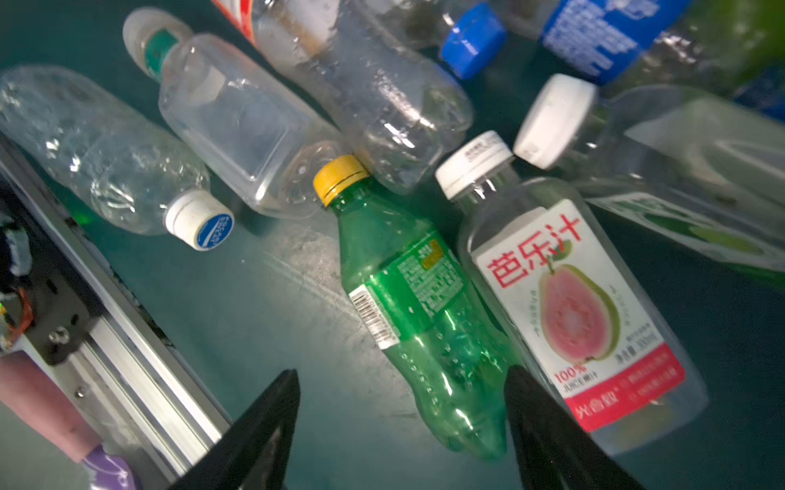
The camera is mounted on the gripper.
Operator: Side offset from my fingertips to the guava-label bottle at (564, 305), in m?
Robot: right: 0.083 metres
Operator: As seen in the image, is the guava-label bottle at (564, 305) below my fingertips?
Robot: no
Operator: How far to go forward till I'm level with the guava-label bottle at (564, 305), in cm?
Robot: 3.9 centimetres
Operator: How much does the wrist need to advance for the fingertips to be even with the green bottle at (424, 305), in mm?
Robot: 39 millimetres
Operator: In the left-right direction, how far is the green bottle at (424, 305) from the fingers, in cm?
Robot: right: 1.6 centimetres
